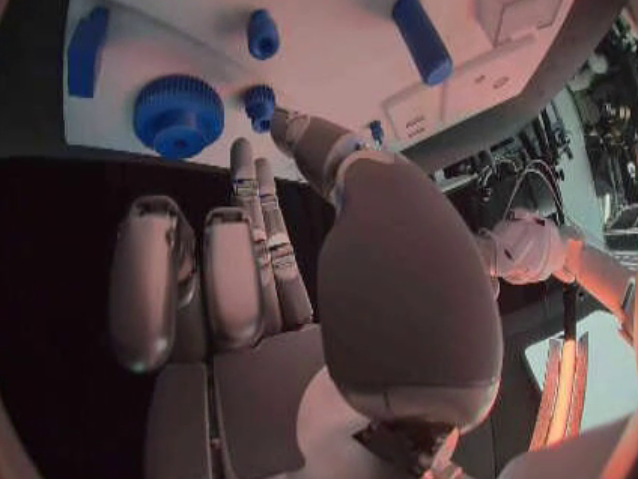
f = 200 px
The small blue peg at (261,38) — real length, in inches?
0.7 inches

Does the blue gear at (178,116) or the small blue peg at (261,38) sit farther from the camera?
The blue gear

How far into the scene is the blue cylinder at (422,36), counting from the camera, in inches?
2.8 inches

